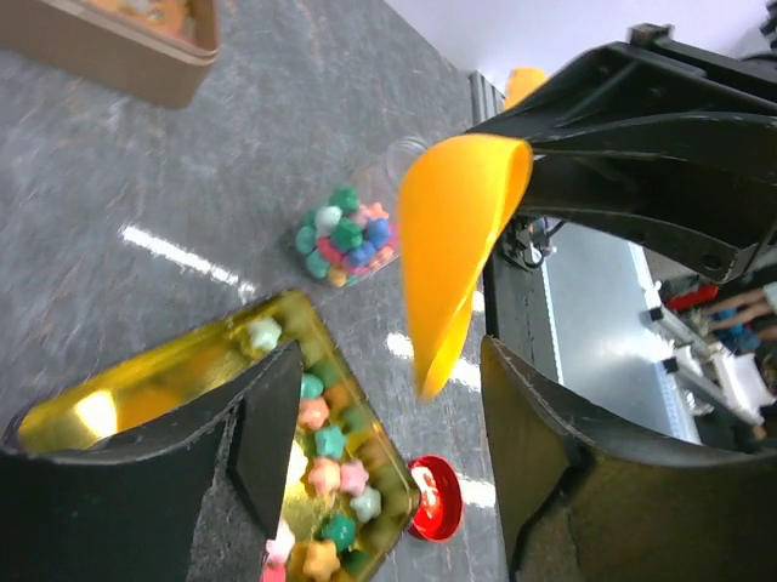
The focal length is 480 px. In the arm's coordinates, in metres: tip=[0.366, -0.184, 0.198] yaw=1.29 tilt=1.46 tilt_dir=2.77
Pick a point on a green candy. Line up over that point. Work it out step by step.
Green candy: at (338, 530)
Going straight down, the gripper lands at: (188, 456)
Error right in the picture ~ 0.099 m
Error up in the picture ~ -0.034 m
Picture right, in the arm's axes = (cos(yaw), sin(yaw)) = (cos(1.29), sin(1.29)) = (0.277, 0.961)
Picture up, in the arm's axes = (-sin(yaw), cos(yaw)) = (-0.961, 0.277)
Move = error right * picture right + error up * picture up = 0.099 * (0.277, 0.961) + (-0.034) * (-0.961, 0.277) = (0.060, 0.086) m
Target = tip + move = (0.366, -0.184) + (0.060, 0.086) = (0.426, -0.098) m
Distance to move = sqrt(0.060**2 + 0.086**2) = 0.105 m
Lined up already (within 0.02 m)? 0.105 >= 0.02, so no
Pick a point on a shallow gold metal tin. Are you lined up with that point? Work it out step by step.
Shallow gold metal tin: at (141, 388)
Going straight down, the gripper lands at: (188, 456)
Error right in the picture ~ -0.036 m
Error up in the picture ~ 0.032 m
Picture right, in the arm's axes = (cos(yaw), sin(yaw)) = (cos(1.29), sin(1.29)) = (0.277, 0.961)
Picture up, in the arm's axes = (-sin(yaw), cos(yaw)) = (-0.961, 0.277)
Move = error right * picture right + error up * picture up = -0.036 * (0.277, 0.961) + 0.032 * (-0.961, 0.277) = (-0.041, -0.026) m
Target = tip + move = (0.366, -0.184) + (-0.041, -0.026) = (0.325, -0.210) m
Distance to move = sqrt((-0.041)**2 + (-0.026)**2) = 0.049 m
Lined up (within 0.02 m)? 0.049 >= 0.02, so no
